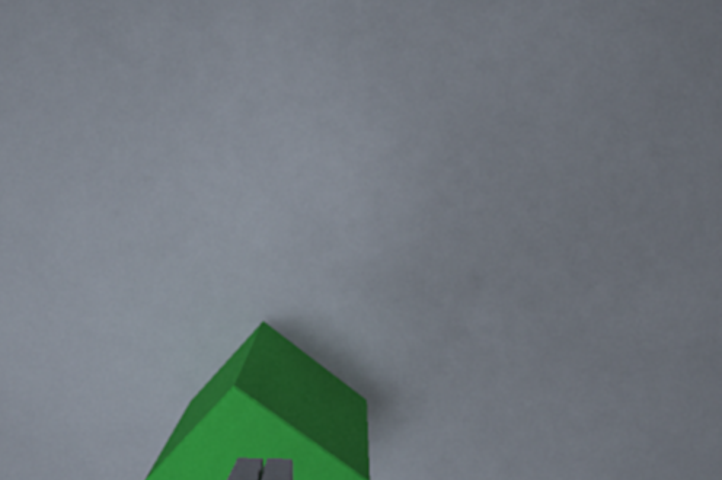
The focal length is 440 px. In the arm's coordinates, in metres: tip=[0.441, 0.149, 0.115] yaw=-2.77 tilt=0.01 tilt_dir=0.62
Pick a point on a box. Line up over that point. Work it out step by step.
Box: pixel (270, 424)
Where the gripper would land: (305, 319)
Error right in the image ≈ -0.009 m
Error up in the image ≈ -0.019 m
Image right, in the arm's axes = (cos(yaw), sin(yaw)) = (cos(-2.77), sin(-2.77)) = (-0.932, -0.363)
Image up, in the arm's axes = (-sin(yaw), cos(yaw)) = (0.363, -0.932)
Move = error right × image right + error up × image up = -0.009 × (-0.932, -0.363) + (-0.019) × (0.363, -0.932) = (0.001, 0.021) m
Target = tip + move = (0.441, 0.149) + (0.001, 0.021) = (0.442, 0.170) m
Length of the move = √(0.001² + 0.021²) = 0.021 m
Lined up before the move (within 0.02 m)? 0.021 ≥ 0.02, so no
